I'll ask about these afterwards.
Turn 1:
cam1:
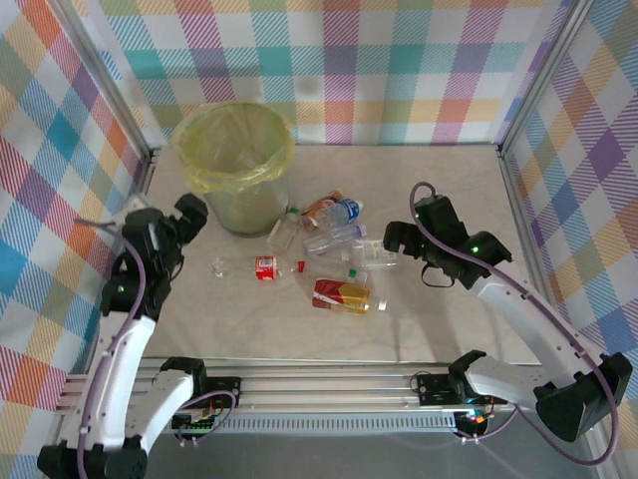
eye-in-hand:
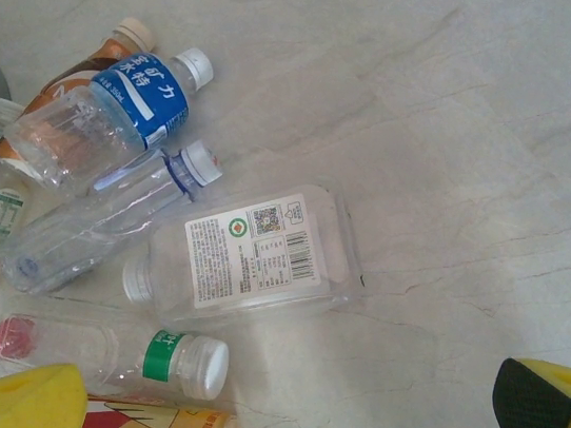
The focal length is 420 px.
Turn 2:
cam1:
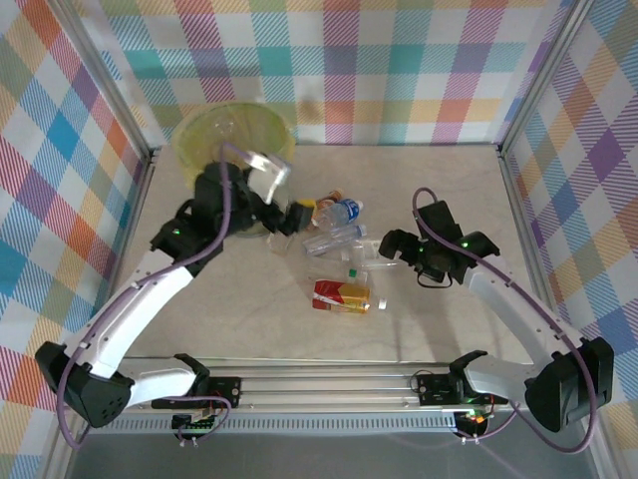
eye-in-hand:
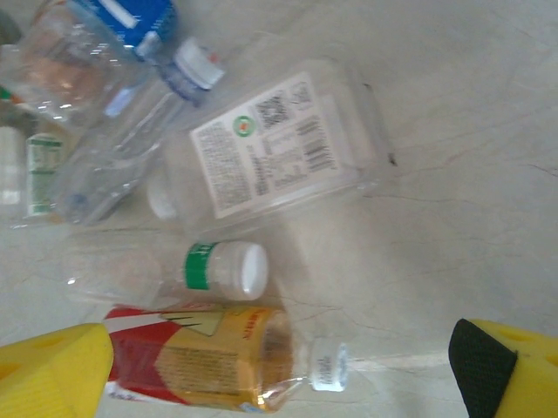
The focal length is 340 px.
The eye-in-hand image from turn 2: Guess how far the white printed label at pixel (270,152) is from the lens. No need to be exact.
It's 8 inches away.
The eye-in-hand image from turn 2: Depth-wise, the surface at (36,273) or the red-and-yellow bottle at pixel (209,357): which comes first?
The nearer one is the red-and-yellow bottle at pixel (209,357).
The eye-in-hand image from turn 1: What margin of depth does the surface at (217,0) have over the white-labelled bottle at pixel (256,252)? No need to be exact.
My estimate is 5 inches.
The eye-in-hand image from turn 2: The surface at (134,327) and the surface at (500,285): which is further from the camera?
The surface at (134,327) is further away.
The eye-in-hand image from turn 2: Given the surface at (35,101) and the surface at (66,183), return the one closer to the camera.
That would be the surface at (35,101).
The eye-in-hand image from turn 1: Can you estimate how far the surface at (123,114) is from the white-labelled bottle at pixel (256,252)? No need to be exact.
Close to 6 inches.
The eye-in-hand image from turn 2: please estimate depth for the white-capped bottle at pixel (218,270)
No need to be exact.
9 inches or so.
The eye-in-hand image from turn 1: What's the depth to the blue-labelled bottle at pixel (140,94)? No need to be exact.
About 12 inches.
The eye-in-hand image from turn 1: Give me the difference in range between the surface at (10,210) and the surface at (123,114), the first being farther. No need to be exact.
It's 2 inches farther away.
